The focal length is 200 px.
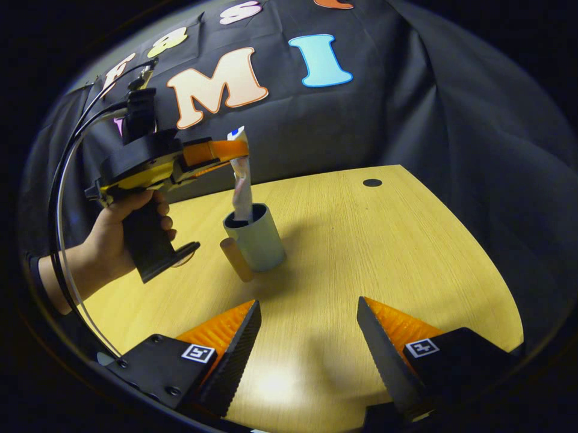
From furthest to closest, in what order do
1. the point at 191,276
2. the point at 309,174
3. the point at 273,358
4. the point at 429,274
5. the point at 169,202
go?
the point at 169,202
the point at 309,174
the point at 191,276
the point at 429,274
the point at 273,358

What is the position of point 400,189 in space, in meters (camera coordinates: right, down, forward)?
(0.288, -0.084, 0.442)

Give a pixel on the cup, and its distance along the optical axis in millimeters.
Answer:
(256,236), 282 millimeters

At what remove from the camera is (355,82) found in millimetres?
461

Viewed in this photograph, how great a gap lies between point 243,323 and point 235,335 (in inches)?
0.59

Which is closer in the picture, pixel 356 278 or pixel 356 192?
pixel 356 278

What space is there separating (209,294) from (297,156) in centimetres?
54.8

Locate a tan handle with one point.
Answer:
(236,259)

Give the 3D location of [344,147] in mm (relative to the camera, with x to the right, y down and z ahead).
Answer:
(184, -273, 607)

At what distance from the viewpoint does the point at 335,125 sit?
0.564 m

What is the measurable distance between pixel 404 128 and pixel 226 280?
2.486 ft

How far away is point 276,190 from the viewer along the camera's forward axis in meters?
0.615

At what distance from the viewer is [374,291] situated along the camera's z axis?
0.727 ft

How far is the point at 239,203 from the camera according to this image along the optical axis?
0.273 meters

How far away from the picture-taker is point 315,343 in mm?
178

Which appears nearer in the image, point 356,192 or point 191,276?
point 191,276

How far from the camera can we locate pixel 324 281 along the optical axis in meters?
0.262

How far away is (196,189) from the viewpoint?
2.462ft

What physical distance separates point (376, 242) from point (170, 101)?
854mm
